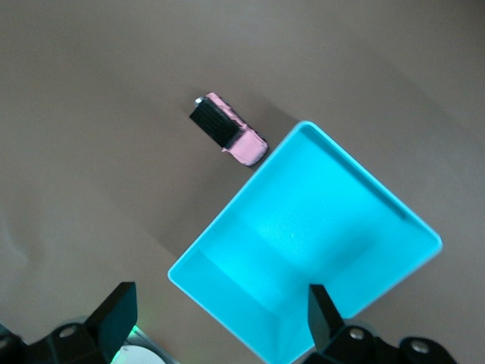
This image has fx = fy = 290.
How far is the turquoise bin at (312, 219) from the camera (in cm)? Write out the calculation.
Physical size ≈ 24.4 cm
Edge pixels: (235, 196), (362, 308)
Size in pixels = √((362 - 235)² + (308 - 196)²) = 169 px
Distance from the camera = focal length × physical size / size in pixels = 290 × 24.4 / 169 = 41.9 cm
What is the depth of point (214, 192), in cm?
48.8
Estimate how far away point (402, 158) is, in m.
0.42
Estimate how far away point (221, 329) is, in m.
0.55
